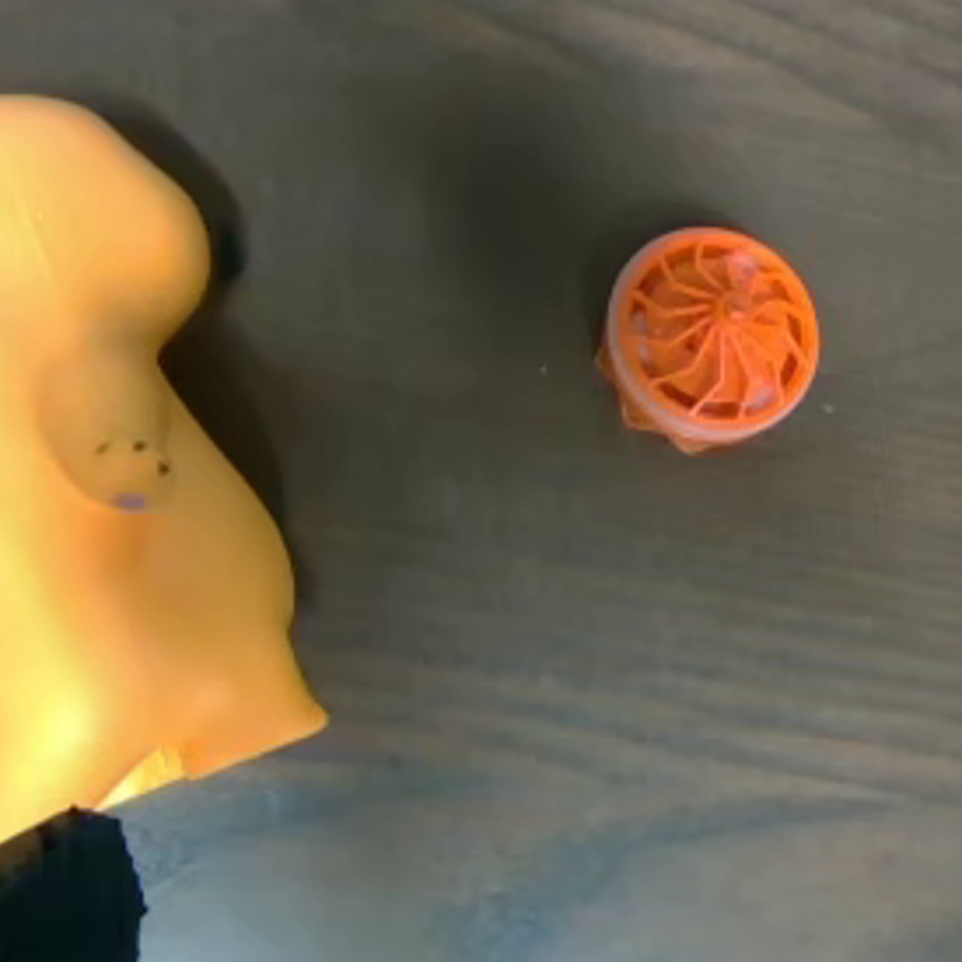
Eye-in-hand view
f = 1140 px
From this photo, how wide is the orange toy seen at (711, 320)? [centimeters] Round it. Leave out the unit.
=> 5
From the camera, how far is the orange toy seen at (711, 320)? [centimeters] Round it. Leave out the unit.
=> 27
